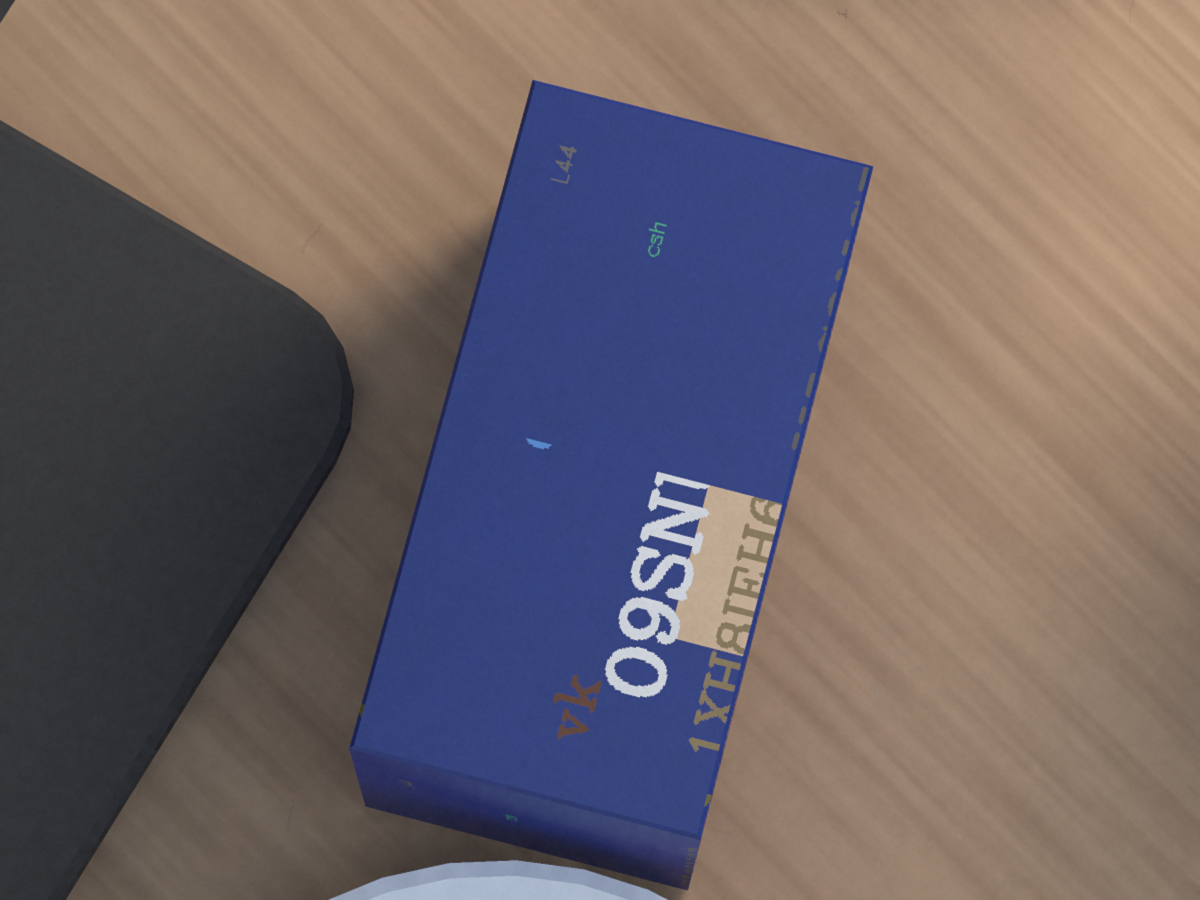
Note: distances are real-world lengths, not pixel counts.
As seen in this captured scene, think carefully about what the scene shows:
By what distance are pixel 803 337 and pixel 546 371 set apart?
49 mm

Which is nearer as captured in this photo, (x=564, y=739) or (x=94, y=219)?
(x=564, y=739)

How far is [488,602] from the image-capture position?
0.904 metres

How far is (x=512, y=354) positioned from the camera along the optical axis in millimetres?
914

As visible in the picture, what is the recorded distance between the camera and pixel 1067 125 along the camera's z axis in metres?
1.009

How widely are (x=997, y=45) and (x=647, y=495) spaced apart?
0.520ft

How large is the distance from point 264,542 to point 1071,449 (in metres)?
0.167

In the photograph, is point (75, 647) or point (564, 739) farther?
point (75, 647)

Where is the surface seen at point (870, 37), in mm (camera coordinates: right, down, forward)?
(57, -87, 1012)

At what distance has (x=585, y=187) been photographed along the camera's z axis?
36.24 inches

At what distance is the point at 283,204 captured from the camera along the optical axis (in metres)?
1.004

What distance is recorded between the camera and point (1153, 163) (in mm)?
1007

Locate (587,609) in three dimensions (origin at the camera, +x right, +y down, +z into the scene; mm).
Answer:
(-2, 30, 904)

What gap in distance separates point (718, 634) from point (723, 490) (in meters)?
0.028

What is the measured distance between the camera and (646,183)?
921mm

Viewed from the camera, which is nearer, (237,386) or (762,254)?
(762,254)

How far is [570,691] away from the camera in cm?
90.0

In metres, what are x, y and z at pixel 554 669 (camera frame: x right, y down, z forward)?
(-0.009, 0.041, 0.901)

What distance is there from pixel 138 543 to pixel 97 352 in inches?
1.61

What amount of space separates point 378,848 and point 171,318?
11.7 centimetres

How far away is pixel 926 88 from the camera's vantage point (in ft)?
3.315
